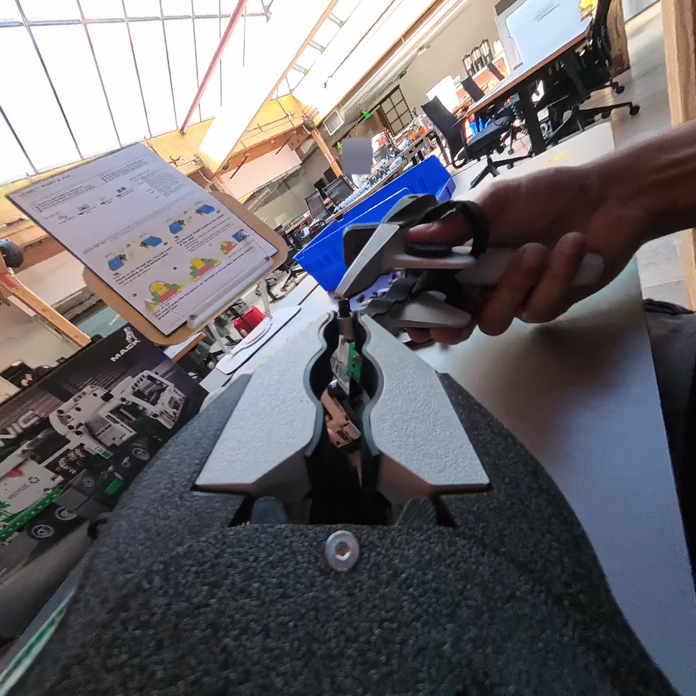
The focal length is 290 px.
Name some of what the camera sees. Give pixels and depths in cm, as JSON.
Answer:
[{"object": "stand", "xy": [150, 241], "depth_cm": 58.1}, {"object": "blue bin", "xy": [326, 253], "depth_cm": 58.1}]

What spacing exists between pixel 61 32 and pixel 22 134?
1658 millimetres

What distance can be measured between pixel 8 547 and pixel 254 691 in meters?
0.493

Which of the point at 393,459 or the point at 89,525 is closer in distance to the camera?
the point at 393,459

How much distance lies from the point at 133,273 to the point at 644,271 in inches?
64.90

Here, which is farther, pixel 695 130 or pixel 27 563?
pixel 27 563

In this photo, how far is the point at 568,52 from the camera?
6.975 ft

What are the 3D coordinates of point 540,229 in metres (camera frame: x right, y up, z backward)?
(0.120, 0.074, -0.182)

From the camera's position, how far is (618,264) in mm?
180

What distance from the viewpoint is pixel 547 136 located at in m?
2.768

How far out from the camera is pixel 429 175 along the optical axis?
59.7cm

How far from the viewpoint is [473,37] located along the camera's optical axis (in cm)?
492.2

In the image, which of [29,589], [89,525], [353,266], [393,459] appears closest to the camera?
[393,459]

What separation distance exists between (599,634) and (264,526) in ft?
0.180

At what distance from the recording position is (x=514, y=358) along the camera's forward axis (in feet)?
0.695

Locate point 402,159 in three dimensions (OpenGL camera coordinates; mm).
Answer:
(698, 2398, -3712)

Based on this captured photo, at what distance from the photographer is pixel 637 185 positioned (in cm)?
17.2

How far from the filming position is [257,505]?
0.059m
